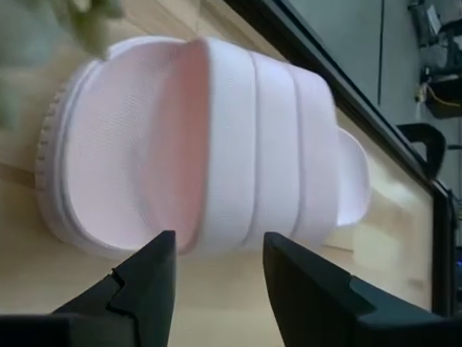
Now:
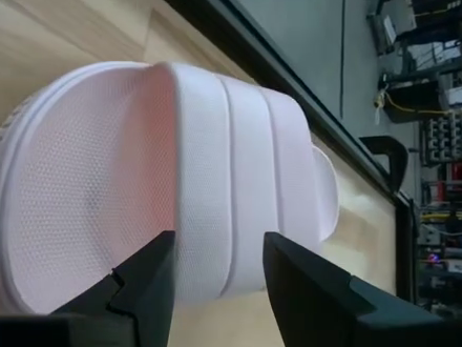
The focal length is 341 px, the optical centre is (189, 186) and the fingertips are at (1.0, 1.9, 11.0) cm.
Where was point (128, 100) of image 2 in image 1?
[166, 71]
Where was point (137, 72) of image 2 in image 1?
[175, 46]
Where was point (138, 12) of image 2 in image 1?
out of view
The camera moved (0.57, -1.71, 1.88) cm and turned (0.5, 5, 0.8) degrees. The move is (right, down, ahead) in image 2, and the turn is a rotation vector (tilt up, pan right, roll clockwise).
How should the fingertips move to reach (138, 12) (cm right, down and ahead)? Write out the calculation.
In image 1: out of view, so can't triangulate
Estimated depth ≈ 17.1 cm
Right of the camera = (x - centre x) × depth / focal length = (138 - 189) × 17.1 / 341 = -2.6 cm
Down from the camera = (y - centre y) × depth / focal length = (12 - 186) × 17.1 / 341 = -8.7 cm
Offset = (right, down, depth) - fingertips = (-2.6, -8.7, 17.1) - (1.0, 1.9, 11.0) = (-3.6, -10.6, 6.1) cm
Between the fingers? no
